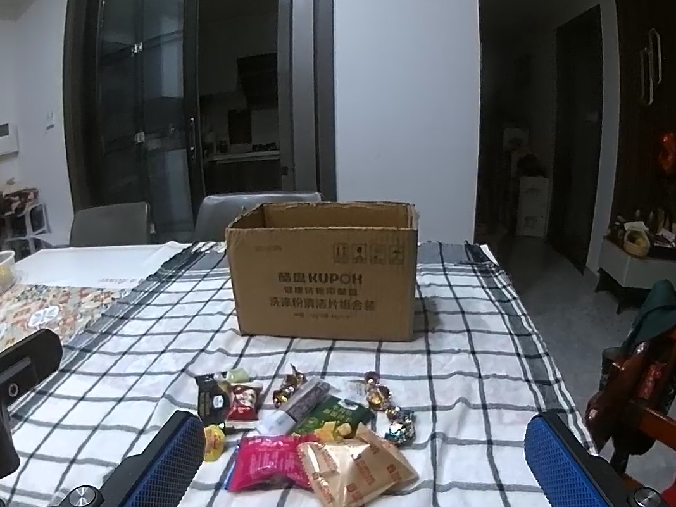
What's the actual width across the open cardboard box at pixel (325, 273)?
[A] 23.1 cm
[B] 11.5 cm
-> [A] 23.1 cm
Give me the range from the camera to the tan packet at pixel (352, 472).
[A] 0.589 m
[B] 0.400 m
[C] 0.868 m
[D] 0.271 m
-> [D] 0.271 m
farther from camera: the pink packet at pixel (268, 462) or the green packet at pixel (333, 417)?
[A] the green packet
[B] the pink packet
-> [A] the green packet
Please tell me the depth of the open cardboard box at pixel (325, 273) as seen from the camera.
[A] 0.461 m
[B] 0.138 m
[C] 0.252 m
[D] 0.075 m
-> [A] 0.461 m
